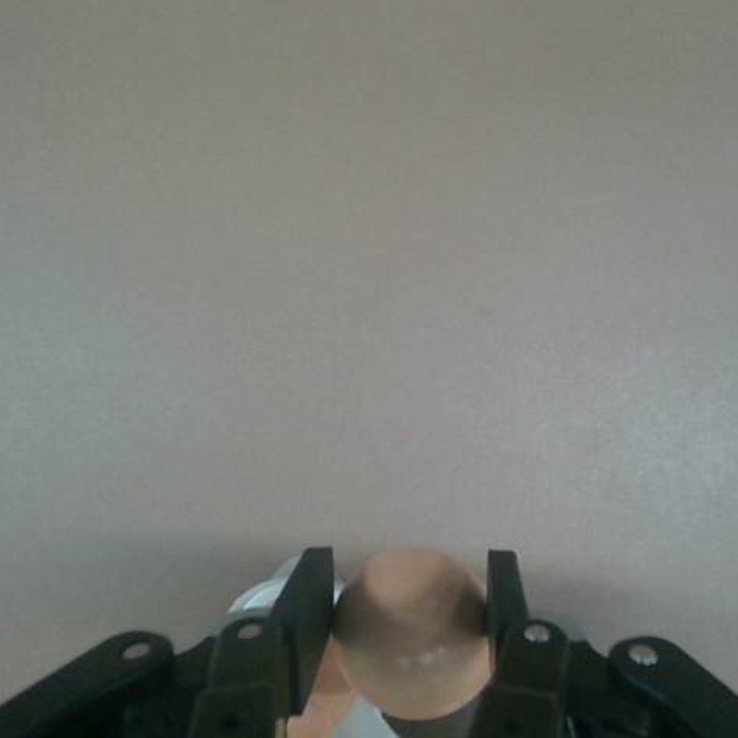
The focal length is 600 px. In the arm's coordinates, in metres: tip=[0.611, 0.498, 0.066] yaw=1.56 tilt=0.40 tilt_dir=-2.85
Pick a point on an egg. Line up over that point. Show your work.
Egg: pixel (410, 631)
Where the gripper would land: (413, 586)
Gap right in the picture ≈ 0.003 m
Gap up in the picture ≈ -0.009 m
Picture right, in the arm's axes = (cos(yaw), sin(yaw)) = (cos(1.56), sin(1.56)) = (0.011, 1.000)
Picture up, in the arm's axes = (-sin(yaw), cos(yaw)) = (-1.000, 0.011)
Move = gap right × picture right + gap up × picture up = 0.003 × (0.011, 1.000) + (-0.009) × (-1.000, 0.011) = (0.009, 0.003) m
Target = tip + move = (0.611, 0.498) + (0.009, 0.003) = (0.620, 0.501) m
Distance to move = √(0.009² + 0.003²) = 0.009 m
Lined up before moving (within 0.02 m)? 0.009 < 0.02, so yes
